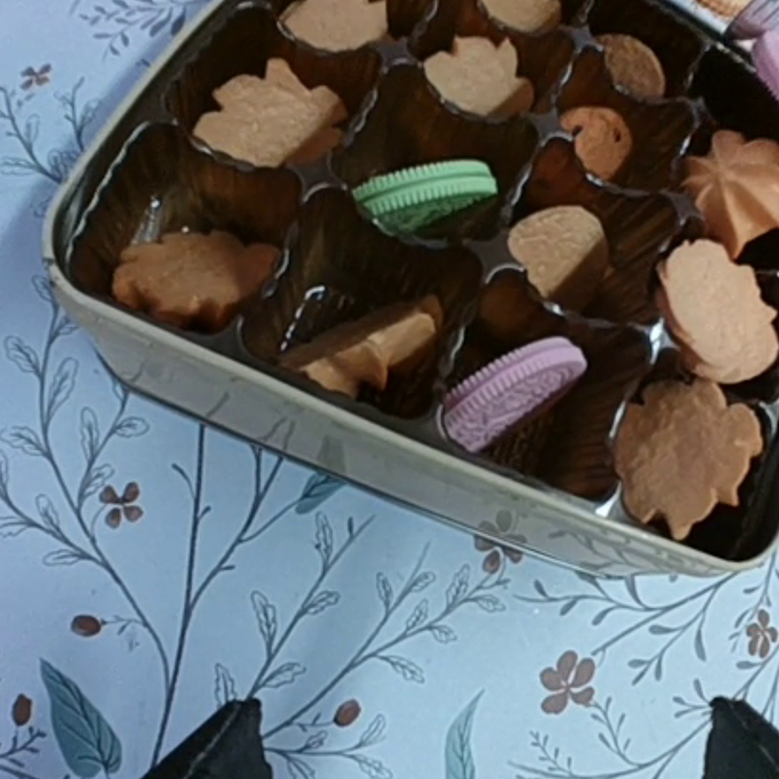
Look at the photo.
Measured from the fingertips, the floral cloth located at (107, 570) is 10.8 cm away.
